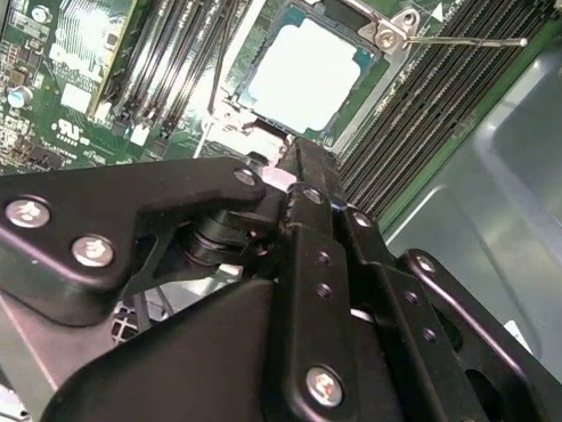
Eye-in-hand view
The spot at (19, 42) is how far from the camera?
a. 12.2 centimeters
b. 21.4 centimeters
b
Which sits in front relative to the camera, the spot at (3, 349) or the spot at (320, 81)?
a. the spot at (3, 349)
b. the spot at (320, 81)
a
Find how much deeper the spot at (348, 126) is than the spot at (456, 295) in this image.
a. 43.7 centimeters
b. 12.3 centimeters
c. 23.2 centimeters
b
What distance separates the spot at (334, 221) from the camera?
a. 6.1 centimeters
b. 2.8 centimeters
c. 12.9 centimeters
c
